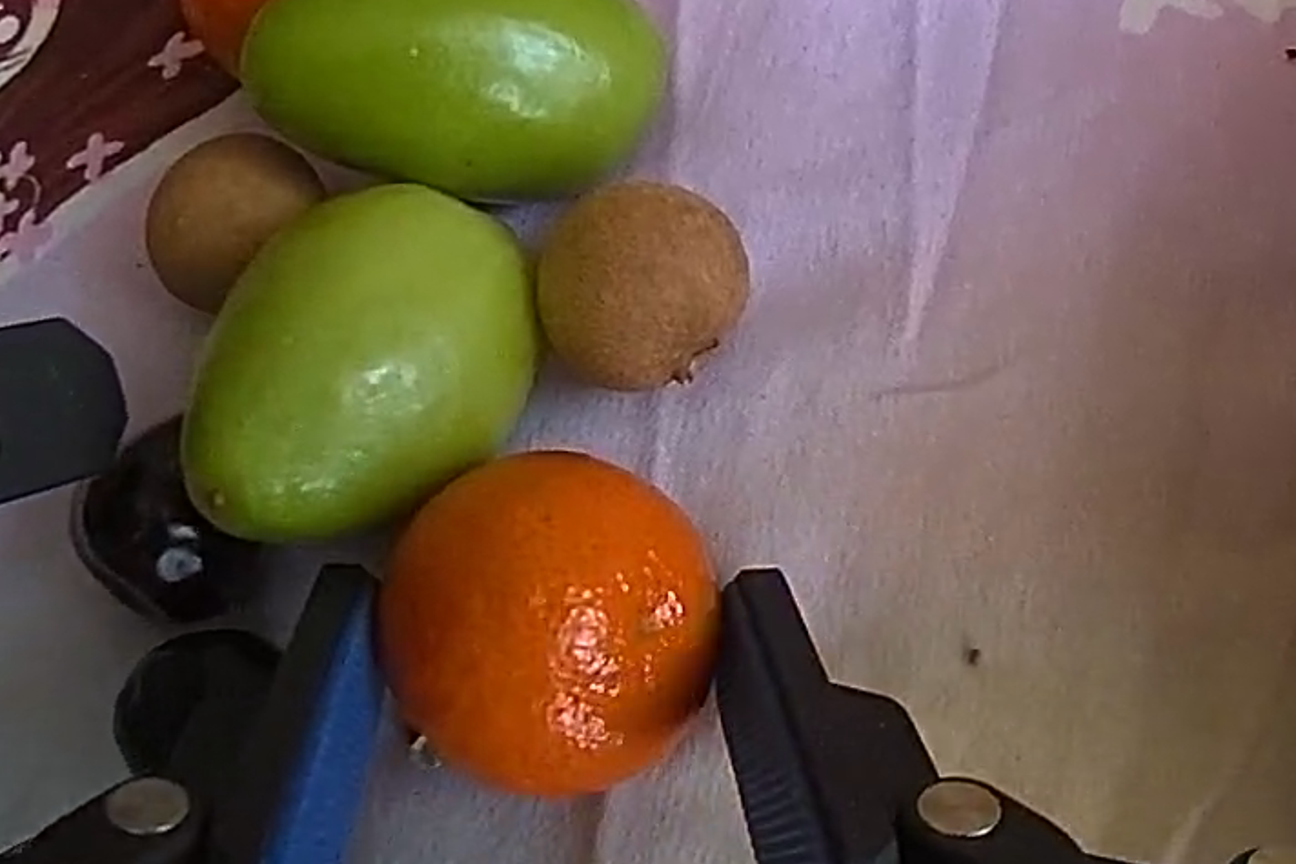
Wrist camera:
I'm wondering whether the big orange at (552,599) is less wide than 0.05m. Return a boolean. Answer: True
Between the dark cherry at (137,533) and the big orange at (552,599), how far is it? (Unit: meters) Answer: 0.058m.
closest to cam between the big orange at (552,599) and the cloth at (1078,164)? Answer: The big orange.
